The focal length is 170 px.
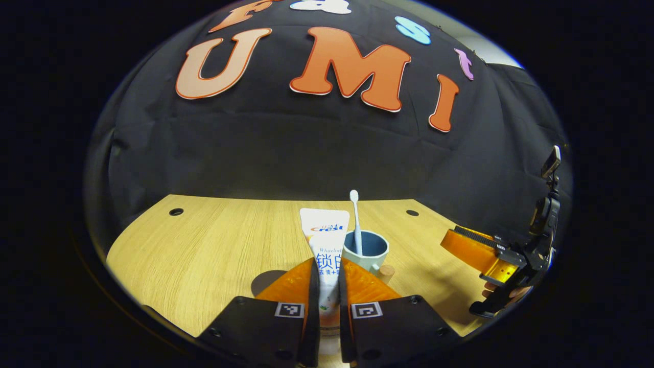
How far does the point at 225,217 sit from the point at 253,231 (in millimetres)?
122

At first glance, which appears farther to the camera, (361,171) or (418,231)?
(361,171)

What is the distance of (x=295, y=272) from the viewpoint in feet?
0.342

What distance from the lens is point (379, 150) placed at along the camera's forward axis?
22.26 inches

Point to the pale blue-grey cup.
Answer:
[364,250]

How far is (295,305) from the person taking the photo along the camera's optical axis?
5.9 centimetres

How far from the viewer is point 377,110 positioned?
480 mm

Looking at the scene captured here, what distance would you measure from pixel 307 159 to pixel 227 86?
14.93 inches

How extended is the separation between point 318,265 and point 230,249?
31.0 centimetres

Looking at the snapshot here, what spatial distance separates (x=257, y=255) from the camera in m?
0.314

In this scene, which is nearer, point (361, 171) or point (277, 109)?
point (277, 109)

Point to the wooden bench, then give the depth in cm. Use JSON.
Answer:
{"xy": [204, 245], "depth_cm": 29.4}

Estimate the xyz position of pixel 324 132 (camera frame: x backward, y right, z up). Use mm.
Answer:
(-487, -7, 200)

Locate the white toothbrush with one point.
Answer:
(355, 220)

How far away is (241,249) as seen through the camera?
0.321 m

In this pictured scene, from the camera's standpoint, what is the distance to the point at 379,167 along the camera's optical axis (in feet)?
1.975

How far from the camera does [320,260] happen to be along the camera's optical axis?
0.371 ft

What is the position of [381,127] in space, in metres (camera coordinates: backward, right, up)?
(-0.517, 0.194, 0.245)

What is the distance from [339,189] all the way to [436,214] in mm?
477

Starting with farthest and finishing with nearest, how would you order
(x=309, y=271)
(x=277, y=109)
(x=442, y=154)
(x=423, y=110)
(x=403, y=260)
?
(x=442, y=154) → (x=423, y=110) → (x=277, y=109) → (x=403, y=260) → (x=309, y=271)

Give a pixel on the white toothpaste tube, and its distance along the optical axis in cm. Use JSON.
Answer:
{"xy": [325, 232], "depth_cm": 13.5}
